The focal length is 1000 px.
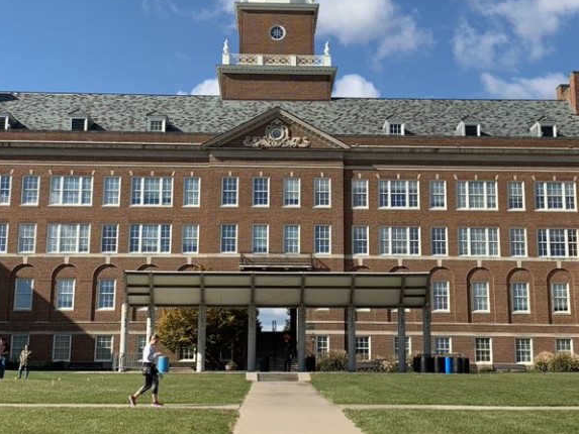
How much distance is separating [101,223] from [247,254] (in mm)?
9109

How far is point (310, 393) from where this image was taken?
28525 mm

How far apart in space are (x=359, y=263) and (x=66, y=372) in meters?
22.1

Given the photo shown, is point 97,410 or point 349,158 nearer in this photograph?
point 97,410

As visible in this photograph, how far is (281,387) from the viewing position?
3144cm

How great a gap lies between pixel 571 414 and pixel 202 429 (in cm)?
860

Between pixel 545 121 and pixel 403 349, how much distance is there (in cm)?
2662

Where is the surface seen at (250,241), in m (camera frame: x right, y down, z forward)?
(-2.38, 1.49, 60.89)

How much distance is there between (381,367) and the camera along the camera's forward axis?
53.1 m

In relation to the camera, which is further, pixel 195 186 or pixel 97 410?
pixel 195 186

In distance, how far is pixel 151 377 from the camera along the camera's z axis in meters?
23.6

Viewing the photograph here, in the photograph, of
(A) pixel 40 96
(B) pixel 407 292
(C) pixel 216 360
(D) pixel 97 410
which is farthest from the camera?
(A) pixel 40 96

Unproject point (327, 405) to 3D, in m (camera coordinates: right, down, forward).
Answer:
(0.93, 4.54, 24.26)

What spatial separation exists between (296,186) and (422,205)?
26.2 ft

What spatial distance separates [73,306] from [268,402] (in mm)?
37268

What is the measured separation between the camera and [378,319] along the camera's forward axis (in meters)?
60.1

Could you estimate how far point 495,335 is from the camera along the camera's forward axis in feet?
198

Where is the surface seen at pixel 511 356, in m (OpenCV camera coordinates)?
(13.39, 8.41, 59.99)

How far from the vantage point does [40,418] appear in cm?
1983

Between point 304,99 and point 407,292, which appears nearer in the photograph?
point 407,292

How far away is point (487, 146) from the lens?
61963 mm

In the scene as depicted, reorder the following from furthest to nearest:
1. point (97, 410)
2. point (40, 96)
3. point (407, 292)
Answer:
point (40, 96) → point (407, 292) → point (97, 410)

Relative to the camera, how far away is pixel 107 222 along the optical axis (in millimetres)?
61176
